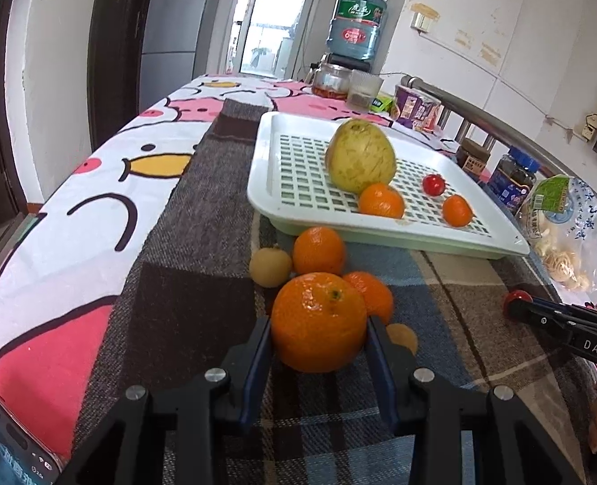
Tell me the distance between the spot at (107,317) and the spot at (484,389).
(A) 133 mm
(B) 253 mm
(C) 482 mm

(B)

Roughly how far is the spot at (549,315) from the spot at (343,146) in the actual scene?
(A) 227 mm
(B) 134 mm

(A)

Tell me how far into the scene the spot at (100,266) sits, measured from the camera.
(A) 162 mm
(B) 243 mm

(A)

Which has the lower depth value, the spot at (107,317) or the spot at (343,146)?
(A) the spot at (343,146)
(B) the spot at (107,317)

(B)

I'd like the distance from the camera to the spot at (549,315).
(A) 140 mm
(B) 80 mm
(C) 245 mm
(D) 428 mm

(A)

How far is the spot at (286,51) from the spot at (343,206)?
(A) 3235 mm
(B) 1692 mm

(A)

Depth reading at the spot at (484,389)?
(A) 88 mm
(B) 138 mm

(B)

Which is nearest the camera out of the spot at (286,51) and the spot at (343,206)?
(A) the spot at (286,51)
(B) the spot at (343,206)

(B)

